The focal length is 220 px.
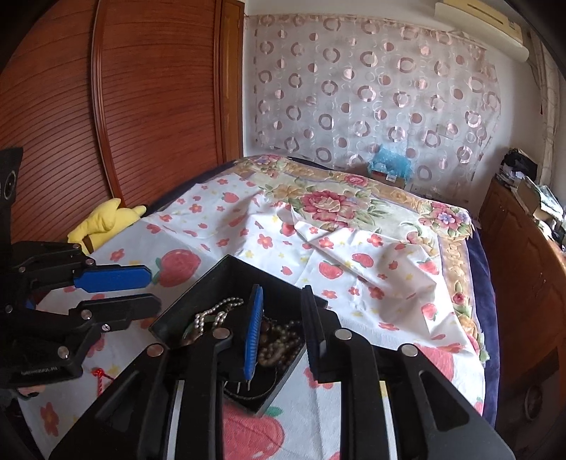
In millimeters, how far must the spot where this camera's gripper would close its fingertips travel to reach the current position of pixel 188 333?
141

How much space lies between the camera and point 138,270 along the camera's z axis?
127 mm

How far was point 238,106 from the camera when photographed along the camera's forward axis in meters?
1.90

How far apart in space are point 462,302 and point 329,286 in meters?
0.51

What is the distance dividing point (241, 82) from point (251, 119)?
1.405 feet

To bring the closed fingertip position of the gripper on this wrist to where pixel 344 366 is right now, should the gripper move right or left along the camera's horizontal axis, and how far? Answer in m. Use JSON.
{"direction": "right", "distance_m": 0.021}

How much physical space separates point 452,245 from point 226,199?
106.3cm

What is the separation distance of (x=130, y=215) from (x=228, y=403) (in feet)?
2.18

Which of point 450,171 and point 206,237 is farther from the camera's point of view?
point 450,171

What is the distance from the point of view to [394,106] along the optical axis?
4.460 ft

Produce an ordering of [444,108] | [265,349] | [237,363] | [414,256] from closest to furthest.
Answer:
[237,363], [265,349], [414,256], [444,108]

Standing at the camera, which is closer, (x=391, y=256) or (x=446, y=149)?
(x=391, y=256)

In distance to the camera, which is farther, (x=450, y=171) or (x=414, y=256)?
(x=450, y=171)

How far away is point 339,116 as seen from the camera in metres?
1.63

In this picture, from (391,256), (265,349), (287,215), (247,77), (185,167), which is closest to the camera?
(265,349)

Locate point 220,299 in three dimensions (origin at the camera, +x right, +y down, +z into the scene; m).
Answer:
(-0.075, 0.074, 0.251)

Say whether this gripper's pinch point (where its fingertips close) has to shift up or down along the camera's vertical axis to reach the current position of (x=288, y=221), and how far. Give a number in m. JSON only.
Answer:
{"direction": "up", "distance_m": 0.103}

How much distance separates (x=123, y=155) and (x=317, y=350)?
38.86 inches

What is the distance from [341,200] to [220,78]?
974 millimetres

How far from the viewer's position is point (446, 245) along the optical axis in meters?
0.78

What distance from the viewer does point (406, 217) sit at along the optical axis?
93.9 centimetres

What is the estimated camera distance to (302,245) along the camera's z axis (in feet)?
2.47

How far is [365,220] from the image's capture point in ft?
2.97

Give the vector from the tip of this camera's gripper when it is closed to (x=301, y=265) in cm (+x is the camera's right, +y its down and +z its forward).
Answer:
(5.9, 4.6, 54.2)

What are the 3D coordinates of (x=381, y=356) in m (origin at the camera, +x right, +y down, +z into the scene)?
(0.038, 0.045, 0.068)

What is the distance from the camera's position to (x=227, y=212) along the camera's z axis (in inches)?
33.84

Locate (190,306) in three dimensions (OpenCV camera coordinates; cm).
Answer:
(-9.9, 7.4, 21.3)
